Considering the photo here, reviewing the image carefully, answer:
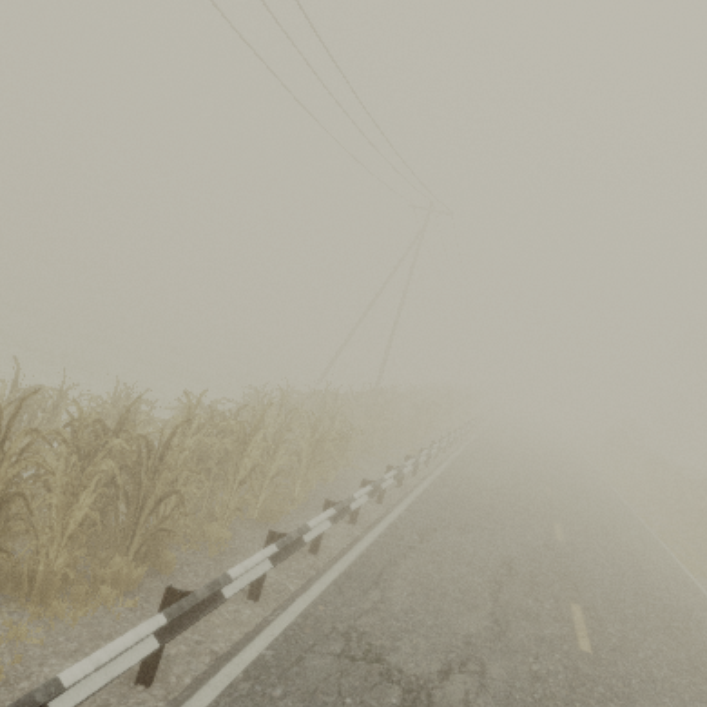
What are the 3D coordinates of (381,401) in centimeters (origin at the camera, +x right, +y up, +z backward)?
(131, -199, -2343)

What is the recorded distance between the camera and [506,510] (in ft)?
48.5

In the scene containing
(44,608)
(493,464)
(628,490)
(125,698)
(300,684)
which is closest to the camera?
(125,698)

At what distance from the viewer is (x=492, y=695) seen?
604cm

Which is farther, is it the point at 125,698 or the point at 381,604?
the point at 381,604

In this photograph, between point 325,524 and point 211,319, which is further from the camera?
point 211,319

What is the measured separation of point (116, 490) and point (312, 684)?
3.09 meters

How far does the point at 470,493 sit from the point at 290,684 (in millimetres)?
10861

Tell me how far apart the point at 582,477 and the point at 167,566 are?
910 inches

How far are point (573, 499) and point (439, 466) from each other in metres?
5.04

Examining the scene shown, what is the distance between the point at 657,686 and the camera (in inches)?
282

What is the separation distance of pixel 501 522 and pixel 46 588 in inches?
384

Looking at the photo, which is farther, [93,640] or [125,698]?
[93,640]

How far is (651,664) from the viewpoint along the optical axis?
25.5 feet

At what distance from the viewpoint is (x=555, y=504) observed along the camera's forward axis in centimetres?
1735

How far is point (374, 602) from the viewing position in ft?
25.1

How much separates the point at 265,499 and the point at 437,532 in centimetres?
358

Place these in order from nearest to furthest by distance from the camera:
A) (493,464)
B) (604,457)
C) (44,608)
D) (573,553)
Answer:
(44,608)
(573,553)
(493,464)
(604,457)

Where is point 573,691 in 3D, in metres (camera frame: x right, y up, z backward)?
(2.60, -3.96, -6.49)

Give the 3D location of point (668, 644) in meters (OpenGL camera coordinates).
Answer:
(5.07, -4.69, -8.69)

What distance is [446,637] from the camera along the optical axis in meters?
7.11
